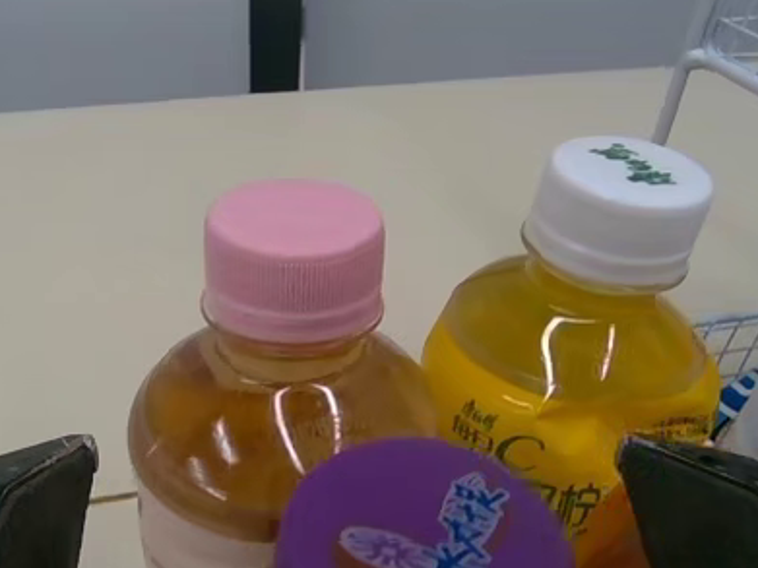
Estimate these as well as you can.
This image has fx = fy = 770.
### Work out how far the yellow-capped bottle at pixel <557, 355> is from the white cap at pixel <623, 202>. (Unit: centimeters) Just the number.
3.1

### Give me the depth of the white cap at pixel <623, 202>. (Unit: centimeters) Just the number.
12.6

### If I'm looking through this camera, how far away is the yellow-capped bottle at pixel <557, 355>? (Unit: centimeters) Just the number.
14.5

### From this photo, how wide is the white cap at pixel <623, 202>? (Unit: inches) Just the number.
1.1

